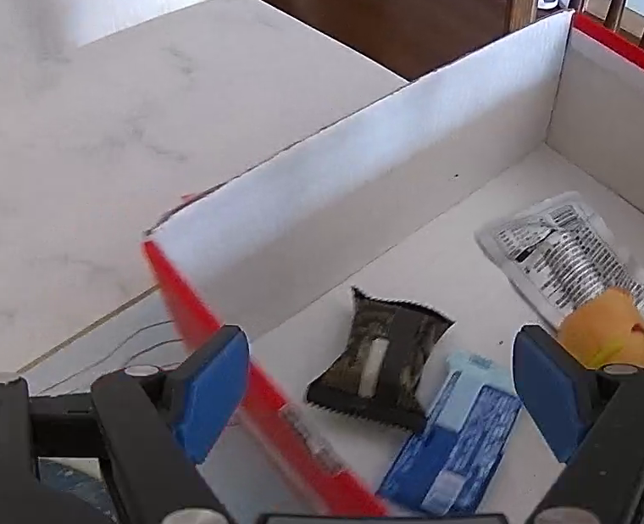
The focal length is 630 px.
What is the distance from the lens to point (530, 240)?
0.350 m

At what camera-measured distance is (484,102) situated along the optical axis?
1.119 ft

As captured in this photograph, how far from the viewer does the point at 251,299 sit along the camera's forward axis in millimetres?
311

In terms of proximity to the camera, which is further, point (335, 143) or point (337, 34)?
point (337, 34)

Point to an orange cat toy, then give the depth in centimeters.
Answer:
[613, 330], 27.0 centimeters

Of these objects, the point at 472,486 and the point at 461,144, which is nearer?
the point at 472,486

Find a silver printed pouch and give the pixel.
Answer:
(574,259)

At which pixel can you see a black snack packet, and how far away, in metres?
(379, 359), 0.292 metres

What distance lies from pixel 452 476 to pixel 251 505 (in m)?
0.095

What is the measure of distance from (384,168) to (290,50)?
9.41 inches

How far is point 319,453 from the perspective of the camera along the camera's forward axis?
0.198 meters

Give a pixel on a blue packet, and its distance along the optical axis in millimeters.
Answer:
(457, 440), 282 millimeters

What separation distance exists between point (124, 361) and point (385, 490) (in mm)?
158

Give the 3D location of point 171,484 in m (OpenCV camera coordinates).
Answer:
(-0.019, 0.027, 0.073)

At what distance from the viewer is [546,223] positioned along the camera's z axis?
360 millimetres

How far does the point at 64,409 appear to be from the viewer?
0.094m

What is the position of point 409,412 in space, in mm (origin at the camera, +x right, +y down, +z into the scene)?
(39, 70, 284)

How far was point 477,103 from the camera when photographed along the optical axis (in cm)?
33.8

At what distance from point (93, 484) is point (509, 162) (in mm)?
316

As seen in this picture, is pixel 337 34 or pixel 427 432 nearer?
pixel 427 432

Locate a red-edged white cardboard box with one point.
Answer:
(388,148)

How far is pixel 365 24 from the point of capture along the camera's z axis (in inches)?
76.13
